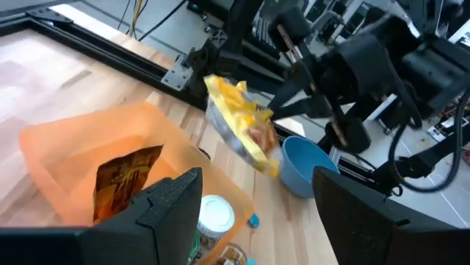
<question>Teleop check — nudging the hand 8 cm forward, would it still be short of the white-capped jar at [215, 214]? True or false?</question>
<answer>True.</answer>
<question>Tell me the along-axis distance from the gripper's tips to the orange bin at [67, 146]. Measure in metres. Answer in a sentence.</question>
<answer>The axial distance from the jaws to the orange bin at [67, 146] is 0.215 m.</answer>
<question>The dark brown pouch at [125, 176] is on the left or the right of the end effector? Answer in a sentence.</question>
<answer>With the gripper as reference, the dark brown pouch at [125, 176] sits to the left.</answer>
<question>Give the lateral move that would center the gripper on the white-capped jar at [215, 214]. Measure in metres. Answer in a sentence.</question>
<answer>The lateral move that lines the hand up with the white-capped jar at [215, 214] is 0.034 m to the left.</answer>
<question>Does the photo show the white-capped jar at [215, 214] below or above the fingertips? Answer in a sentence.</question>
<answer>In the photo, the white-capped jar at [215, 214] is below the fingertips.</answer>
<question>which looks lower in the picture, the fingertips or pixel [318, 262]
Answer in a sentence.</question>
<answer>In the picture, pixel [318, 262] appears lower than the fingertips.</answer>
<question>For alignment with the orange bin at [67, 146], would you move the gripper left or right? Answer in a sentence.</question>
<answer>Compared with the jaws, the orange bin at [67, 146] is off to the left.</answer>
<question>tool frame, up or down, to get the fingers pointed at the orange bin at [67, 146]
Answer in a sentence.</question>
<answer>To aim directly at the orange bin at [67, 146], the end effector must shift, in its own frame, down.</answer>
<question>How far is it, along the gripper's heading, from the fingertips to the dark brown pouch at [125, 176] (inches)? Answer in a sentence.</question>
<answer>The fingertips would come level with the dark brown pouch at [125, 176] after a forward move of 5.0 in.</answer>
